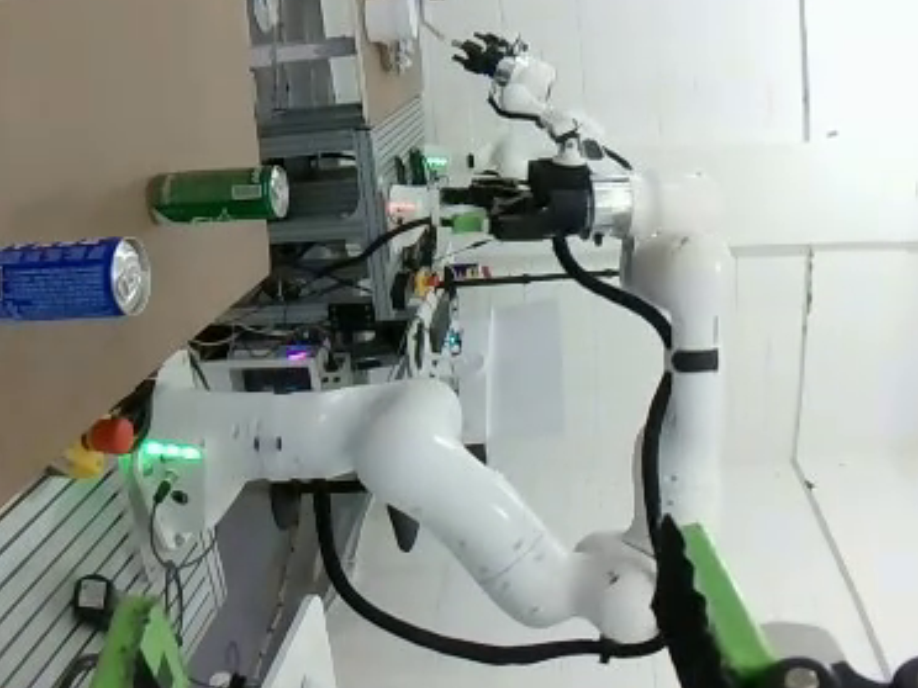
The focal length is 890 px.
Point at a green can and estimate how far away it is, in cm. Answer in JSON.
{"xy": [243, 193], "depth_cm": 85.8}
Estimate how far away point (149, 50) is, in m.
0.861
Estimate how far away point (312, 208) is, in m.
2.930
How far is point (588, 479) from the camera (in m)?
4.553
